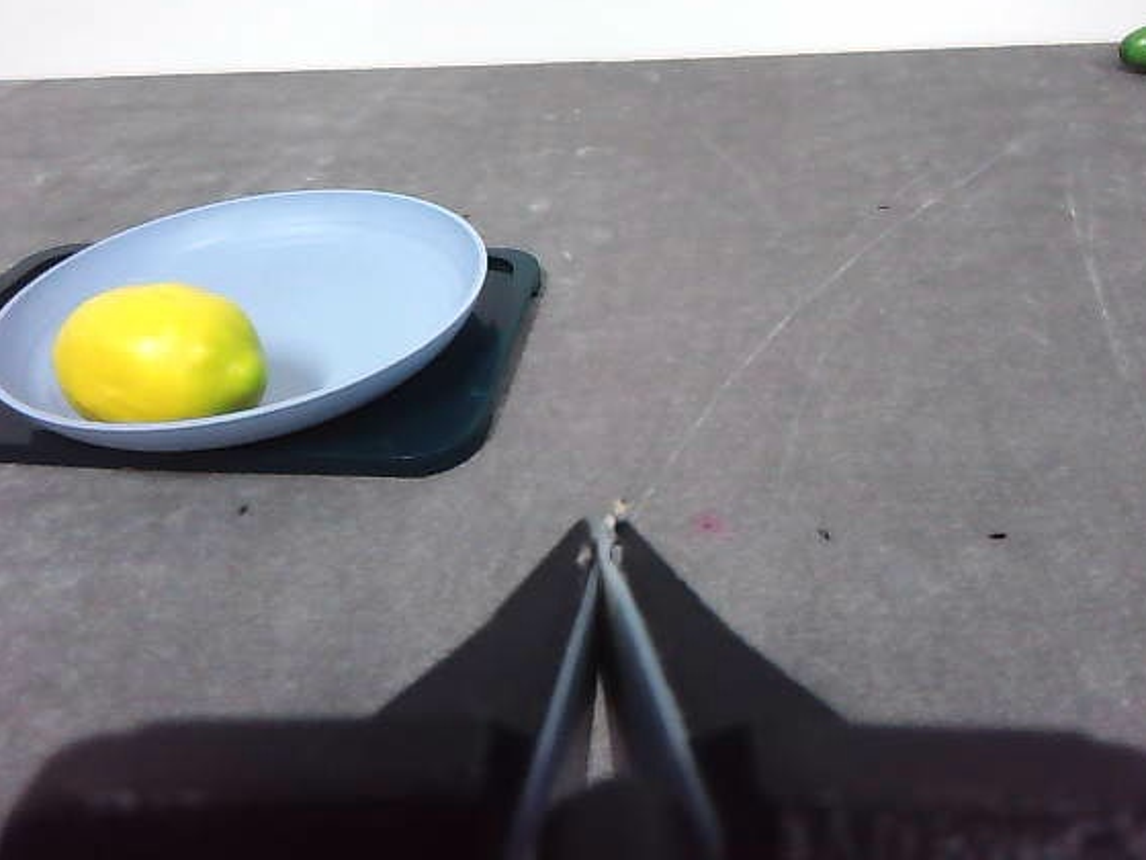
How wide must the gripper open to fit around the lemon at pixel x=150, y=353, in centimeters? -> The lemon at pixel x=150, y=353: about 7.0 centimeters.
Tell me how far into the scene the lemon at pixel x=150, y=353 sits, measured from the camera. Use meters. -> Looks like 0.308 meters.
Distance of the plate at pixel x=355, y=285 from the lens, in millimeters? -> That's 426 millimeters.
